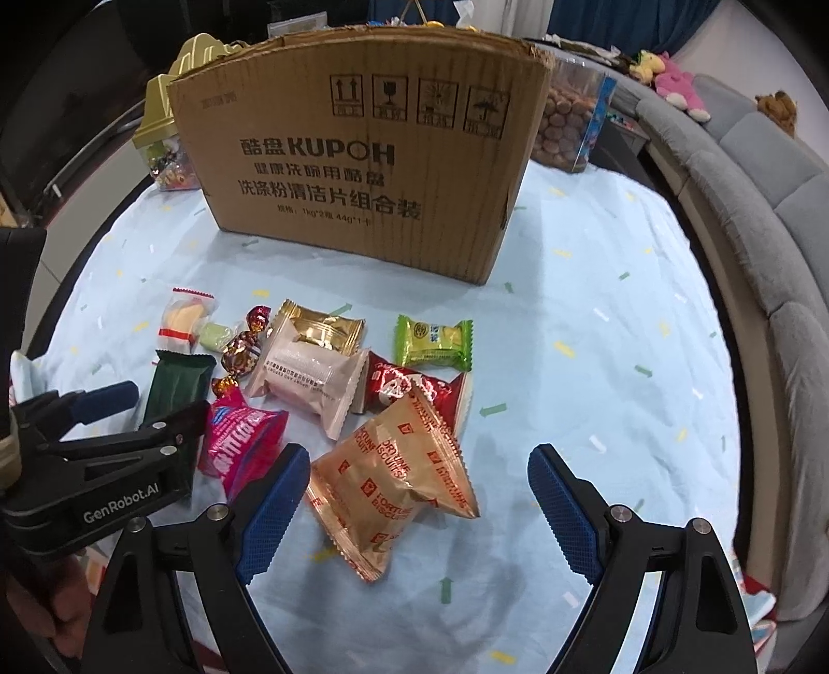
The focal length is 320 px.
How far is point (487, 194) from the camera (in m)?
0.143
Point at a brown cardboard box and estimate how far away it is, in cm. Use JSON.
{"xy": [387, 143], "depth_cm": 13.1}
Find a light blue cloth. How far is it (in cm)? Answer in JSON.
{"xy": [600, 345], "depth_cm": 19.5}
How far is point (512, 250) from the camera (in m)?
0.229
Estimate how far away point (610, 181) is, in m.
0.300
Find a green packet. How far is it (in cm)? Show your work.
Pixel: (418, 342)
Endpoints: (395, 340), (472, 346)
Span in pixels = √((472 − 395)² + (346 − 340)²) = 77 px
Actual span ≈ 4.4 cm
Depth = focal length × actual span ÷ span in pixels = 320 × 4.4 ÷ 77 = 18.3 cm
